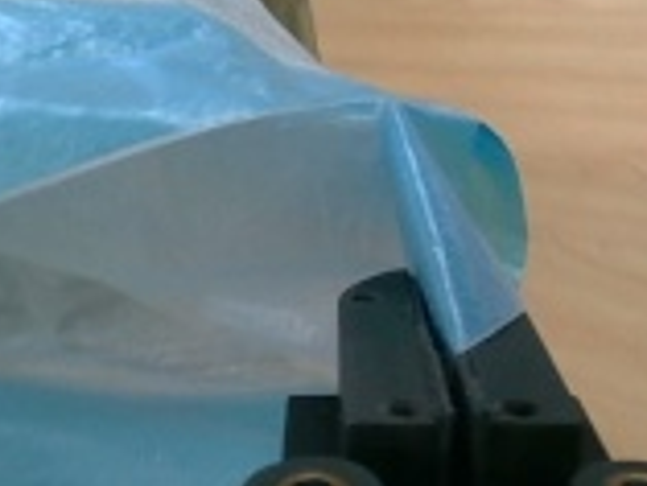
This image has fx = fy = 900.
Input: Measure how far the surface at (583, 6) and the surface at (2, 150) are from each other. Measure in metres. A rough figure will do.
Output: A straight line from the surface at (583, 6) to the surface at (2, 150) would be 0.48 m long.
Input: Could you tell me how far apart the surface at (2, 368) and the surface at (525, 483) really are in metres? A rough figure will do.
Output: The segment joining the surface at (2, 368) and the surface at (525, 483) has a length of 0.12 m.
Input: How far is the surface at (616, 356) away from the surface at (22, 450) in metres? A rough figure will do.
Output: The surface at (22, 450) lies at a distance from the surface at (616, 356) of about 0.22 m.
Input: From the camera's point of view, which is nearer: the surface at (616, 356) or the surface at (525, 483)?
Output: In the depth comparison of the surface at (616, 356) and the surface at (525, 483), the closer one is the surface at (525, 483).
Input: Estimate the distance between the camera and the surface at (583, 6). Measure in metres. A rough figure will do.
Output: From the lens, the surface at (583, 6) is about 0.55 m away.
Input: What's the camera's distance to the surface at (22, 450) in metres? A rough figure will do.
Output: The picture puts the surface at (22, 450) at a depth of 0.16 m.
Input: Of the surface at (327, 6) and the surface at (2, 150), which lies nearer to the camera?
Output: Of the surface at (327, 6) and the surface at (2, 150), the one in front from the camera's view is the surface at (2, 150).
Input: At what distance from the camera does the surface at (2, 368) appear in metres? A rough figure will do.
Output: From the viewpoint of this photo, the surface at (2, 368) is 0.16 m away.
